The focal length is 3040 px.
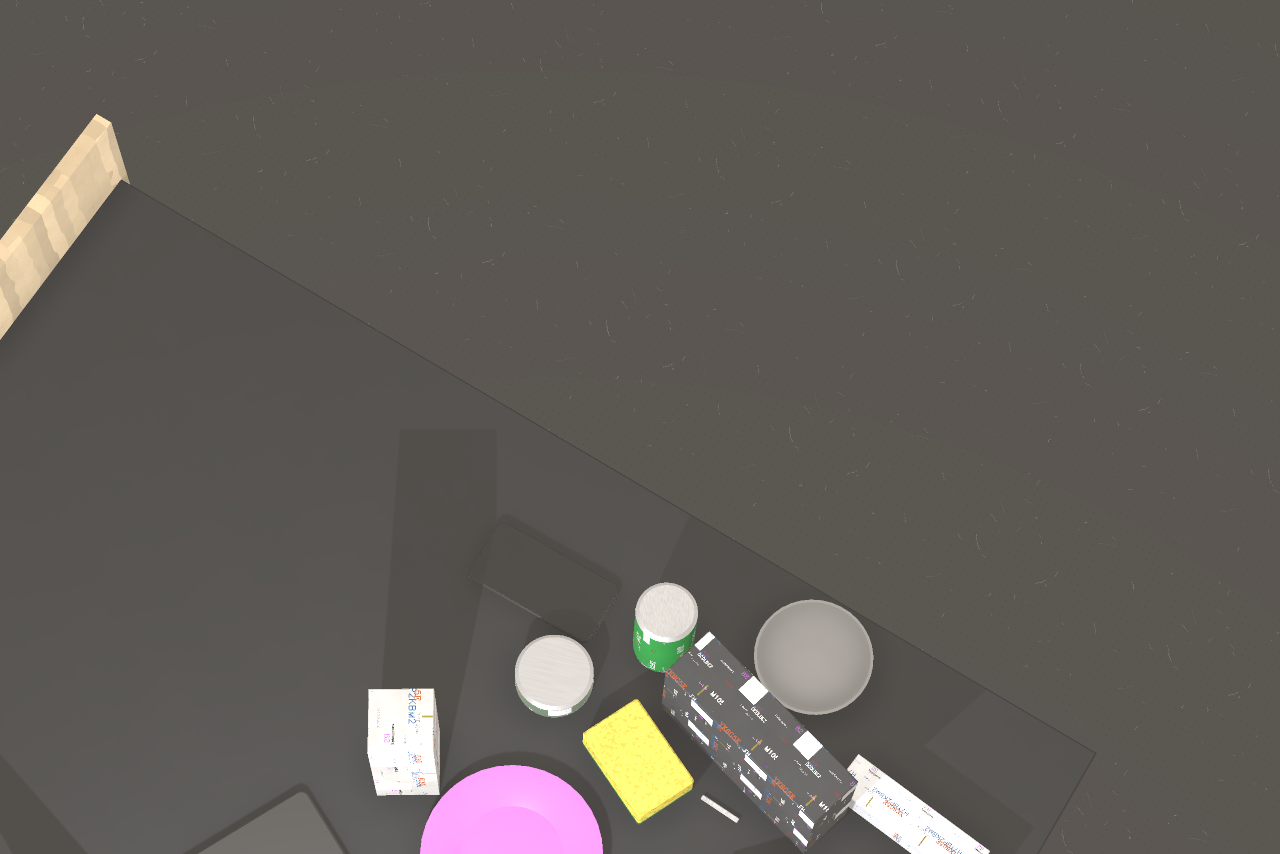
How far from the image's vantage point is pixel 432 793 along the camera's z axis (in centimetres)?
324.3

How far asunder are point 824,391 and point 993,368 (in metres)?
0.237

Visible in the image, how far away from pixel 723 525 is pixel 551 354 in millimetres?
339

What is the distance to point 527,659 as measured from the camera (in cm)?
327.0

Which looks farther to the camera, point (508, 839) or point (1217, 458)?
point (1217, 458)

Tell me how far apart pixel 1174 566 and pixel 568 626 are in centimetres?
111.1

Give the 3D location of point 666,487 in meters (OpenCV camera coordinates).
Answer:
(0.036, 0.082, 4.106)

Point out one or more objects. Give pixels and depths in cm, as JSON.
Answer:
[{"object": "bowl", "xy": [813, 657], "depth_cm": 331.1}]

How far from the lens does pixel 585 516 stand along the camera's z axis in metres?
3.366

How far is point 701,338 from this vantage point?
4184 millimetres

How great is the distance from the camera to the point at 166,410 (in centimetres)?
339.7

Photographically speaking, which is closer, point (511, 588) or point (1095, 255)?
point (511, 588)

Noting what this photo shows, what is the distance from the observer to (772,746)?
10.270 feet

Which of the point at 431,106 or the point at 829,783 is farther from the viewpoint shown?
the point at 431,106

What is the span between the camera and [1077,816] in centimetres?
396.0

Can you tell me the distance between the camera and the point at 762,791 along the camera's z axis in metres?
3.188

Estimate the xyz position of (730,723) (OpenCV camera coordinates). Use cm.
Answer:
(9.4, 30.6, 313.8)

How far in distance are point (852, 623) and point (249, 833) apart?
686mm
